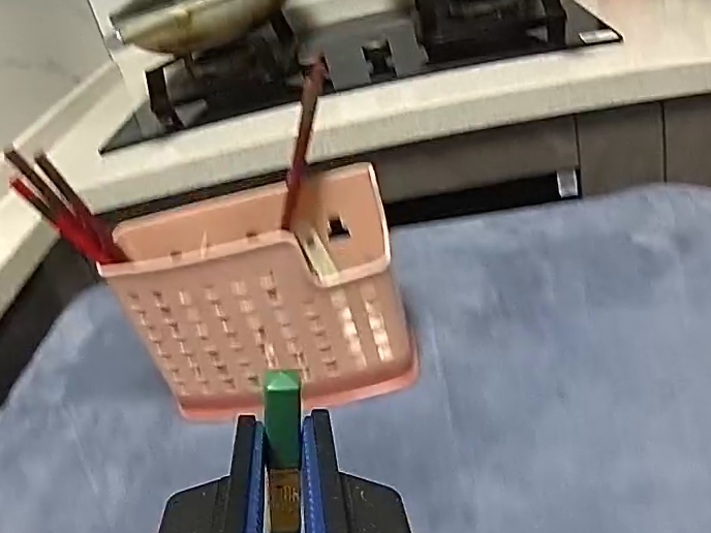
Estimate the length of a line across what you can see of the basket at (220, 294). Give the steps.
True span ≈ 17.8 cm
Opposite edges: (138, 334), (391, 274)
Span in the image = √((391 - 138)² + (334 - 274)²) = 260 px
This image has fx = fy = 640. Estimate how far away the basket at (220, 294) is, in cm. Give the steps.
Depth = focal length · true span / span in the image = 640 · 17.8 / 260 = 43.8 cm
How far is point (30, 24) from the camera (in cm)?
103.6
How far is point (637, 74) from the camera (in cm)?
63.9
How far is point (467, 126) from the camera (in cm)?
71.3
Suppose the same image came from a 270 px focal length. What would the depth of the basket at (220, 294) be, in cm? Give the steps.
Depth = focal length · true span / span in the image = 270 · 17.8 / 260 = 18.5 cm
